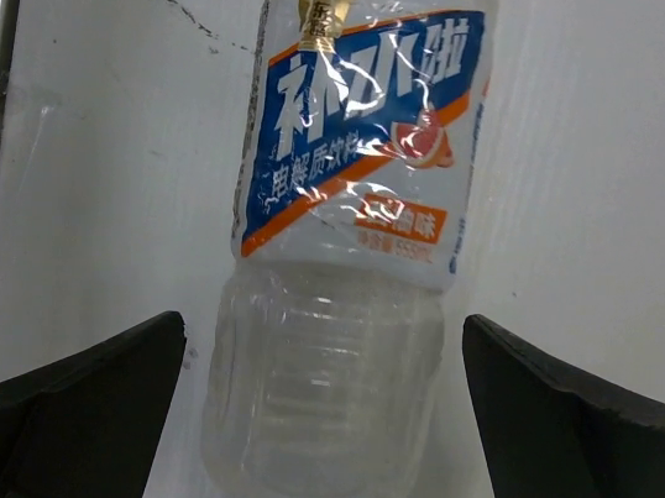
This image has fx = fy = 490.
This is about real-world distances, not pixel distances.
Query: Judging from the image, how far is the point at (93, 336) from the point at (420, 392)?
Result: From the point at (93, 336) to the point at (420, 392) it is 12.7 centimeters.
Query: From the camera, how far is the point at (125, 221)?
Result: From where the picture was taken, the point at (125, 221) is about 18.2 centimeters away.
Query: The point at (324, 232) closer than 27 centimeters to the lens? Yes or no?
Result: Yes.
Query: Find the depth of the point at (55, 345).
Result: The camera sees the point at (55, 345) at a depth of 18.4 centimeters.
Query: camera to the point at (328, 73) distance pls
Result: The point at (328, 73) is at a depth of 11.7 centimeters.
